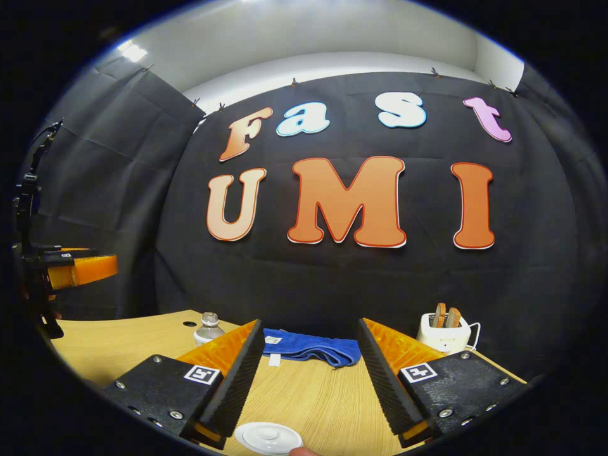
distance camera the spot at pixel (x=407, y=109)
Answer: 0.553 metres
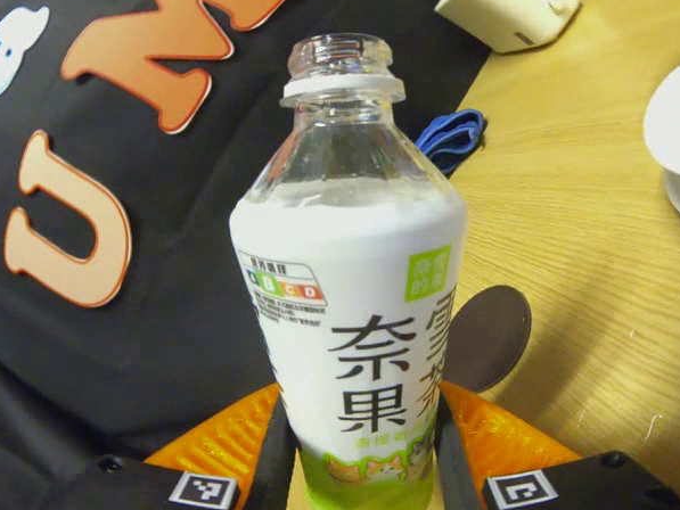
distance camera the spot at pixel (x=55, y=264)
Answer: 0.488 metres
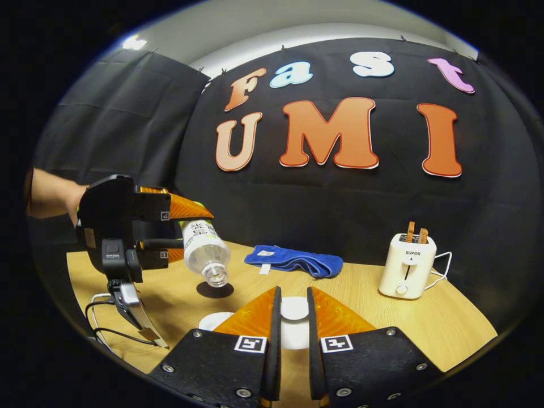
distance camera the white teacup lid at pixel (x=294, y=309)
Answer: 0.107 metres
